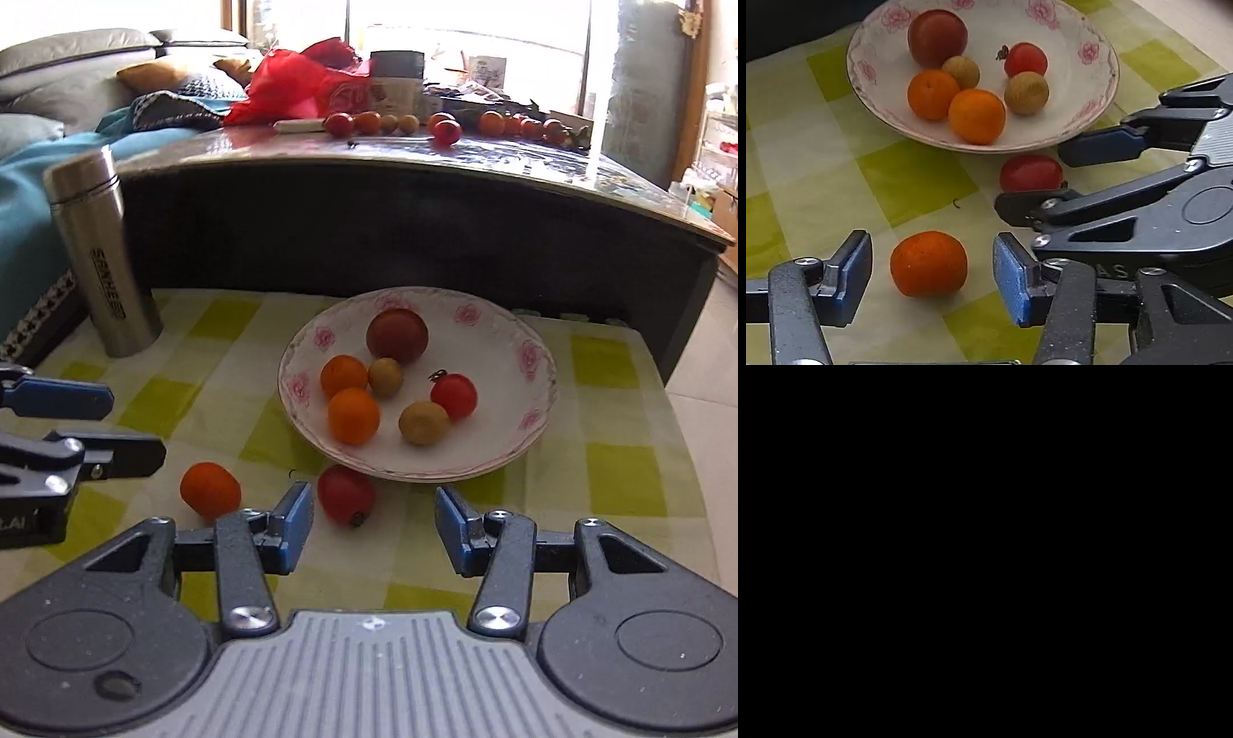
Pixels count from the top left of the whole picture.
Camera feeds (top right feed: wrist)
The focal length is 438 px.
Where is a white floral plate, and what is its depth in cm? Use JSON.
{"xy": [1102, 80], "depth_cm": 27.2}
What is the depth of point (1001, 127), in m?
0.252
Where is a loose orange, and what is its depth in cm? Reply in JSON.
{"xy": [929, 264], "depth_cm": 18.8}
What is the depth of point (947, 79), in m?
0.265
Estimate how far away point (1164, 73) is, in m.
0.317
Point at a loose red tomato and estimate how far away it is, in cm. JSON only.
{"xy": [1031, 172], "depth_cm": 22.9}
